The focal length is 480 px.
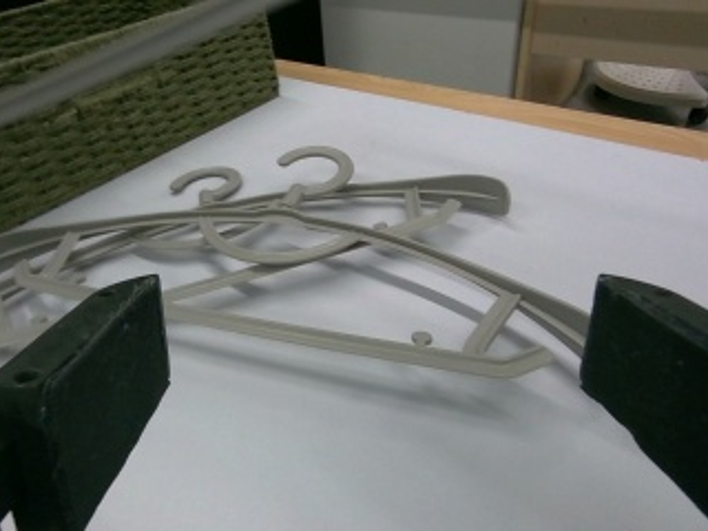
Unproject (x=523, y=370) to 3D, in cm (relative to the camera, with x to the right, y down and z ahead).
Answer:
(7.8, 4.8, 22.5)

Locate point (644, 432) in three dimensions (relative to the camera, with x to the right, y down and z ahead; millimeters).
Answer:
(50, 29, 84)

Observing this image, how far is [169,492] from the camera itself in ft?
0.711

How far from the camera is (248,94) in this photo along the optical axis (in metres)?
0.539

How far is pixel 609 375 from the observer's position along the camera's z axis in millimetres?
91

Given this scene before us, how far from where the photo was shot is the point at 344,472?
218 millimetres

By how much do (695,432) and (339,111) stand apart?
49.3 cm

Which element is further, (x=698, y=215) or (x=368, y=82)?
(x=368, y=82)

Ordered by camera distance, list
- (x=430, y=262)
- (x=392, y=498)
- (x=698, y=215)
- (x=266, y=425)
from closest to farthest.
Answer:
1. (x=392, y=498)
2. (x=266, y=425)
3. (x=430, y=262)
4. (x=698, y=215)

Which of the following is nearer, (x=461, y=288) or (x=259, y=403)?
(x=259, y=403)

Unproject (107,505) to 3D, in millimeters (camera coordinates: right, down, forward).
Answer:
(-113, 110, 213)

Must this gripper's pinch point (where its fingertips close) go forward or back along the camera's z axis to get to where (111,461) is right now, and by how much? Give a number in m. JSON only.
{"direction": "back", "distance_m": 0.041}

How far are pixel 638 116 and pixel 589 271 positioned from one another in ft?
5.722

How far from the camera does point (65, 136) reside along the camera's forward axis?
406 millimetres

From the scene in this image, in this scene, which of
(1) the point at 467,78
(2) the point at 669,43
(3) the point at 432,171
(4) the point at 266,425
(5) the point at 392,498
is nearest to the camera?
(5) the point at 392,498

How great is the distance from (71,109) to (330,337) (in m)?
0.324

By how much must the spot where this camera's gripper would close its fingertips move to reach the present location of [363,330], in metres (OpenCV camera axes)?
(0.002, 0.032, 0.168)

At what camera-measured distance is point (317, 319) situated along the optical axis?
0.291 m

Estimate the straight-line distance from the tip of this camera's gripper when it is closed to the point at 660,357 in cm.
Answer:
5.7

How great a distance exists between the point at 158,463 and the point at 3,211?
29.3cm

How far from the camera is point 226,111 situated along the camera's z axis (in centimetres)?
52.4

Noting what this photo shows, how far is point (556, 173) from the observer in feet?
1.276

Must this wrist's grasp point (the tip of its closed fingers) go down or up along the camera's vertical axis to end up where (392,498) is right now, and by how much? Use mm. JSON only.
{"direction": "down", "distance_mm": 94}

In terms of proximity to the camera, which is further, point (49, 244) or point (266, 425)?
point (49, 244)

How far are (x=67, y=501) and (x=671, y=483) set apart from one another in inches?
8.99

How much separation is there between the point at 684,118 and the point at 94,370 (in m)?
2.045

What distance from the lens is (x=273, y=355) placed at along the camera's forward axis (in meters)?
0.273
